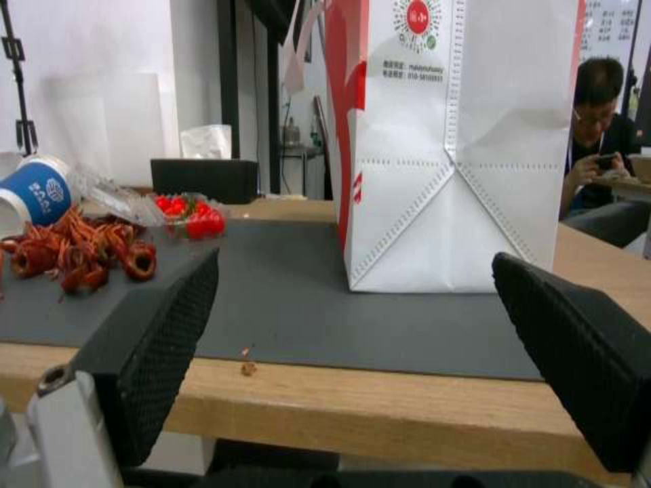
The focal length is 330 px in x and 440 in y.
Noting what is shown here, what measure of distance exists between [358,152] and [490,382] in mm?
178

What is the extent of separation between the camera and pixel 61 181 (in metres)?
0.516

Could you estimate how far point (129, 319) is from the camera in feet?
0.265

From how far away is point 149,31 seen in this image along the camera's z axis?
2.693 ft

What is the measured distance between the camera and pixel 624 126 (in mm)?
1555

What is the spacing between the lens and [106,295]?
32.0 cm

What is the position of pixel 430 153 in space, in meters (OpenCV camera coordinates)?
(0.098, -0.065, 0.304)

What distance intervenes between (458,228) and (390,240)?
0.216ft

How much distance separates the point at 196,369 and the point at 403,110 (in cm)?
23.4

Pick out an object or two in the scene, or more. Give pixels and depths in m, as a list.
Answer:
- bag [460, 150]: 0.304 m

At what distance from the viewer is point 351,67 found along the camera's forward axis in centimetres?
30.9

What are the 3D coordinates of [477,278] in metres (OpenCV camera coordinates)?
(0.148, 0.024, 0.319)

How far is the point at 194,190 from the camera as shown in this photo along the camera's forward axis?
2.532 feet

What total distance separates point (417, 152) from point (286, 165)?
1690 millimetres

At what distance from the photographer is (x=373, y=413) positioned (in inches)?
7.17

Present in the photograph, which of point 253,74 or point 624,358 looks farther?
point 253,74

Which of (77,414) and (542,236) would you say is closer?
(77,414)

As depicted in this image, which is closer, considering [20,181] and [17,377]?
[17,377]
